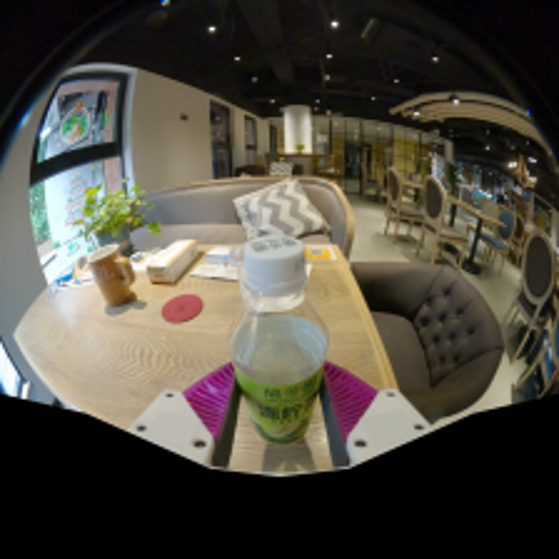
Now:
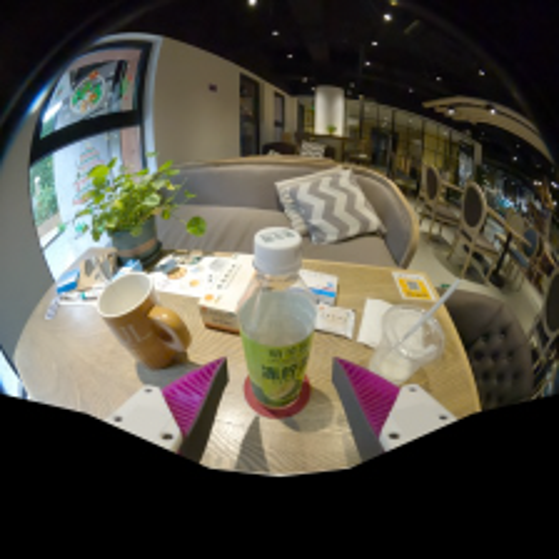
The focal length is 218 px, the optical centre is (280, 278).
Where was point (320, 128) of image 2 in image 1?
[289, 147]
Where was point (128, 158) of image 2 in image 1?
[111, 186]
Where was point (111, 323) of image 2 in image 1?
[94, 265]
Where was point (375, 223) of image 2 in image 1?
[319, 222]
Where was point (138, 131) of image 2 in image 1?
[119, 161]
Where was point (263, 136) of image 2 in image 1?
[235, 159]
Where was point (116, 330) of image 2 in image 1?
[96, 271]
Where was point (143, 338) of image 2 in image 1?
[110, 276]
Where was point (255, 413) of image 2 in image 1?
[165, 320]
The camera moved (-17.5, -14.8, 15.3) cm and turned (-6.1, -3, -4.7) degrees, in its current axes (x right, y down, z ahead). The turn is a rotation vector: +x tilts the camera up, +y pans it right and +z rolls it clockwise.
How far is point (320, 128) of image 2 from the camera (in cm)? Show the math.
In image 1: (289, 147)
Lens distortion: too large to triangulate
Estimated depth ≈ 392.8 cm
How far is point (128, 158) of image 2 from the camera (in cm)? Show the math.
In image 1: (111, 186)
Lens distortion: too large to triangulate
Estimated depth ≈ 122.3 cm
